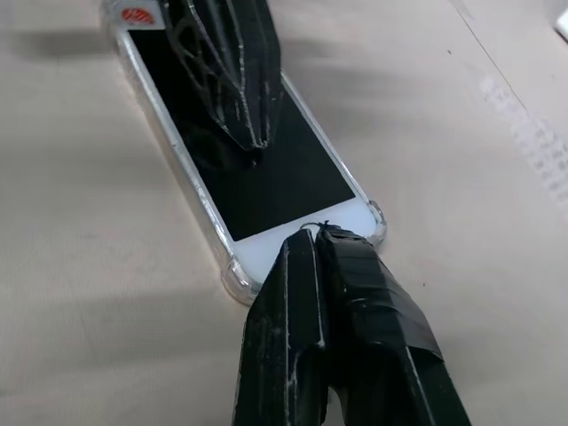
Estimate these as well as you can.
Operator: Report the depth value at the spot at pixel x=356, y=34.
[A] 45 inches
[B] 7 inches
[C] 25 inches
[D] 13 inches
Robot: B
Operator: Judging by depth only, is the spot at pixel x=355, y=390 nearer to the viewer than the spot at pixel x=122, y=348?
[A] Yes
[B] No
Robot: A
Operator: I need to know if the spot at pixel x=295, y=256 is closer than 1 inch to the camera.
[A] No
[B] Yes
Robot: A
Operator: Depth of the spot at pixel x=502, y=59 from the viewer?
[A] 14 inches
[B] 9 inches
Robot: B
